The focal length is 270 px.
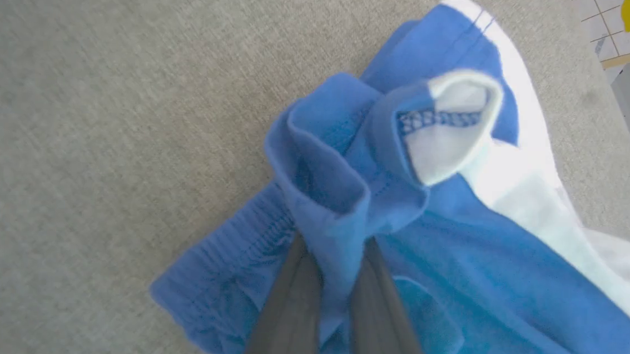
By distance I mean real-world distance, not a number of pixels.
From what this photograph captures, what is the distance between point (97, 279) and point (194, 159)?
55 mm

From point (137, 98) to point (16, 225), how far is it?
60mm

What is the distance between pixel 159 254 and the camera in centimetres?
10.4

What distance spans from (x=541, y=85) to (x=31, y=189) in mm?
247

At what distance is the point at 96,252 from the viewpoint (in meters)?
0.10

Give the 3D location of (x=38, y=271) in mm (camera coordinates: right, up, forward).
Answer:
(-97, -33, 96)

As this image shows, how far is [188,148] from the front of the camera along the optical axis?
0.341ft

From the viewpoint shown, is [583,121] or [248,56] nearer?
[248,56]

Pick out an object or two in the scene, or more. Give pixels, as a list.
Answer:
- garment (439, 280)

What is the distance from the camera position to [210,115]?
0.10 meters

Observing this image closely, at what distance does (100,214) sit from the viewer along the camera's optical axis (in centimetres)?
9.9

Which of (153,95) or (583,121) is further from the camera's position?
(583,121)

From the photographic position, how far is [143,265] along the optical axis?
0.339 feet

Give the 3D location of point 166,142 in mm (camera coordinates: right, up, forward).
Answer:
(-55, 13, 102)

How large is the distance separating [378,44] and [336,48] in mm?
21

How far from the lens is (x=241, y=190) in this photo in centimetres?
10.9

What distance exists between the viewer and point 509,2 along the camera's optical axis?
147mm

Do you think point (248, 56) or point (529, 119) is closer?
point (248, 56)
